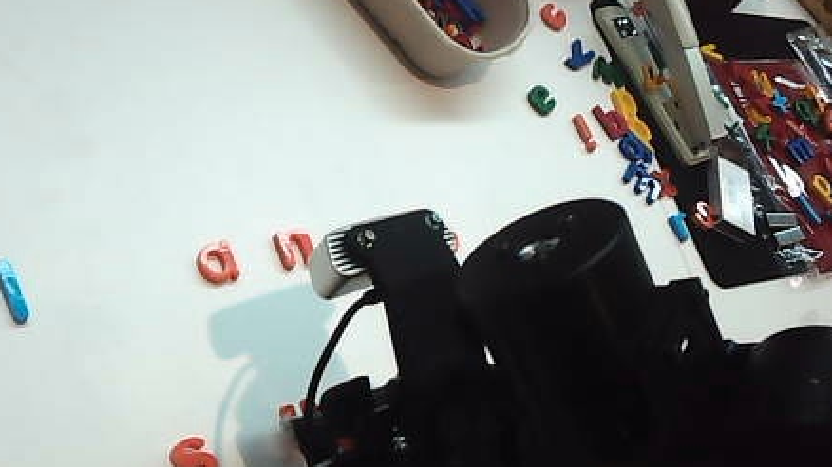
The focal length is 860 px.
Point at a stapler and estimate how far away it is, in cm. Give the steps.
Location: (654, 44)
Edge pixels: (642, 16), (703, 161)
Size in pixels = √((703 - 642)² + (161 - 16)²) = 157 px
True size ≈ 13.9 cm
Distance = focal length · true size / size in pixels = 860 · 13.9 / 157 = 76.1 cm
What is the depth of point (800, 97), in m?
0.87
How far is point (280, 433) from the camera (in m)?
0.47
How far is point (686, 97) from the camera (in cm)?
72.5
